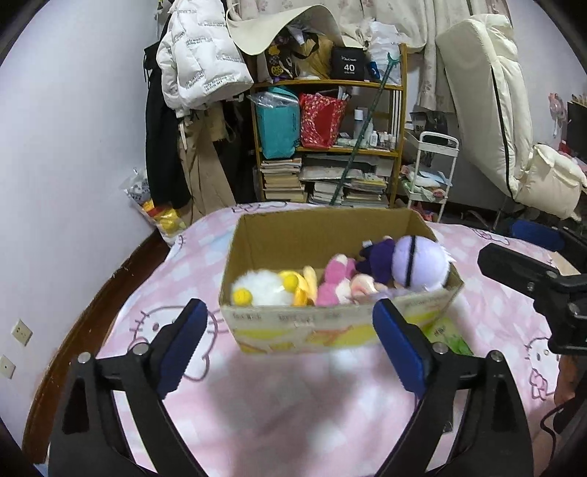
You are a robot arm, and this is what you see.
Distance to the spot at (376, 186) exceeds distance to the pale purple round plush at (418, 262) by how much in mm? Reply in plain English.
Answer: Relative to the pale purple round plush at (418, 262), the spot at (376, 186) is further back by 850 millimeters.
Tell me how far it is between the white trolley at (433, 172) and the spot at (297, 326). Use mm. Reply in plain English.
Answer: From the white trolley at (433, 172) to the spot at (297, 326) it is 1057 millimeters.
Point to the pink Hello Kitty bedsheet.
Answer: (278, 410)
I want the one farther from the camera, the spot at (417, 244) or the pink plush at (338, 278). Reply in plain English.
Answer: Of the spot at (417, 244) and the pink plush at (338, 278), the one with the larger depth is the pink plush at (338, 278).
